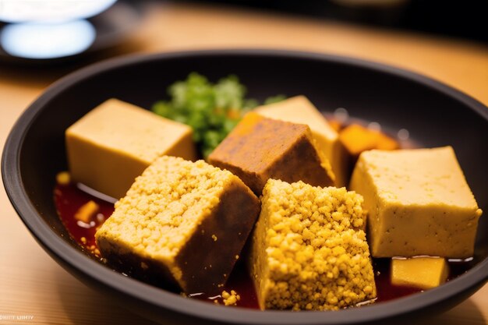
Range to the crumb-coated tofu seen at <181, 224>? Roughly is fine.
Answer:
about 282 mm
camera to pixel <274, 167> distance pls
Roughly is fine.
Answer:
about 300 mm
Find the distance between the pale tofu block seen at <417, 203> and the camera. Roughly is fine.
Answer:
about 297 mm
